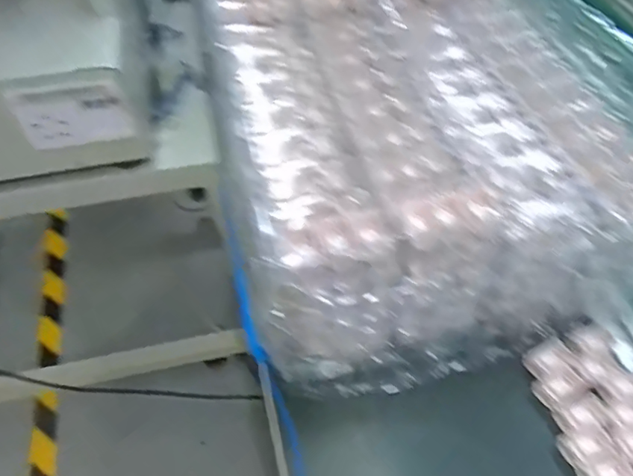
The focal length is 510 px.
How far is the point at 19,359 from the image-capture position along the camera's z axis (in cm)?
135.4

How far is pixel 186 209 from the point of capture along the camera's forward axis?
1.452 m

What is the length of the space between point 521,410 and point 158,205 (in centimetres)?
122.7

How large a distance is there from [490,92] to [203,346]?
2.836ft

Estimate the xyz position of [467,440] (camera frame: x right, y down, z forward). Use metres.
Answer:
(0.122, 0.164, 0.391)

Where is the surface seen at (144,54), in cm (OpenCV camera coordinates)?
(-28.1, -29.7, 92.2)

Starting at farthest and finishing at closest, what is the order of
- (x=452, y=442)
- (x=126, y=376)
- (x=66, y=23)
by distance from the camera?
(x=126, y=376)
(x=66, y=23)
(x=452, y=442)

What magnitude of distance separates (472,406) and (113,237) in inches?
50.47

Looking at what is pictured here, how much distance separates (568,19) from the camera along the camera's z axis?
0.548 meters

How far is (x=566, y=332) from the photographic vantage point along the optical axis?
419 millimetres

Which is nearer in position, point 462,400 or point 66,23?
point 462,400

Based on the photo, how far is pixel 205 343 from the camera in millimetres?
1147

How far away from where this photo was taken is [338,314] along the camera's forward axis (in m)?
0.345

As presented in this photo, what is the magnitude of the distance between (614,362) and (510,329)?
0.091 metres

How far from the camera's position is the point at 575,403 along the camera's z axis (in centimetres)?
38.7

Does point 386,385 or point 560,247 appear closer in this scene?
point 560,247

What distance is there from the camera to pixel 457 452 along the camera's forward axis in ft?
1.279

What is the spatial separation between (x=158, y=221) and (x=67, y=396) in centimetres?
51.1

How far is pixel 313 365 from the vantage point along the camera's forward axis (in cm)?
38.8

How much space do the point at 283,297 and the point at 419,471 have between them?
193 millimetres

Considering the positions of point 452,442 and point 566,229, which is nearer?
point 566,229

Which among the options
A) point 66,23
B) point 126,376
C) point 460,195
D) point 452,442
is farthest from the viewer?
point 126,376

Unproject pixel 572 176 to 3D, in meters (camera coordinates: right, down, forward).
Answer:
(0.203, -0.047, 0.397)
